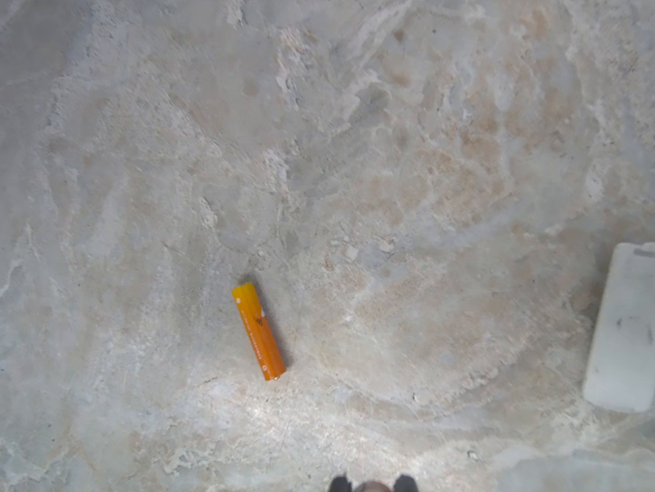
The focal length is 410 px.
**Now determine: the spot at 356,395 or the spot at 91,169, which is farther from the camera?**
The spot at 91,169 lies farther out.

**Estimate the distance from the camera to the spot at 553,43.**
15.6 centimetres.

**How far does the camera sit from the spot at 45,83?**
Approximately 23.8 centimetres.

**What's the depth to the spot at 138,457?**
The spot at 138,457 sits about 22.1 centimetres away.

**30 centimetres — is the spot at 432,219 closer than that to the camera?**
Yes.

**What's the range from the camera to the spot at 21,26?**
It's roughly 24.3 centimetres from the lens.

**Distance between the spot at 138,457 and the spot at 553,43 please**
It's about 26.8 centimetres.

